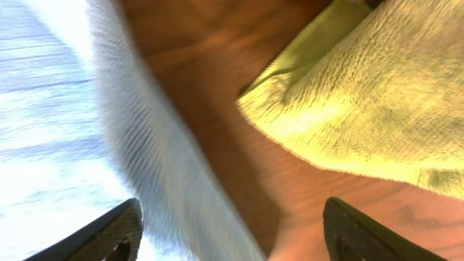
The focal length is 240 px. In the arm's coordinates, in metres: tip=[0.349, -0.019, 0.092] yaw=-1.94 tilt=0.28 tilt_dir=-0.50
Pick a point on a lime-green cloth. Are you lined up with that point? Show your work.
Lime-green cloth: pixel (355, 100)
Spot straight below the gripper: (225, 152)
Offset right in the image ≈ 0.086 m
Offset up in the image ≈ 0.045 m
Image right, in the arm's axes = (cos(yaw), sin(yaw)) = (cos(-1.94), sin(-1.94)) = (-0.361, -0.933)
Image up, in the arm's axes = (-sin(yaw), cos(yaw)) = (0.933, -0.361)
Move = offset right × image right + offset up × image up = 0.086 × (-0.361, -0.933) + 0.045 × (0.933, -0.361) = (0.011, -0.096) m
New position = tip + move = (0.349, -0.019) + (0.011, -0.096) = (0.360, -0.115) m
Length of the move = √(0.011² + (-0.096)²) = 0.097 m
Lined up (within 0.02 m)? 0.097 ≥ 0.02, so no
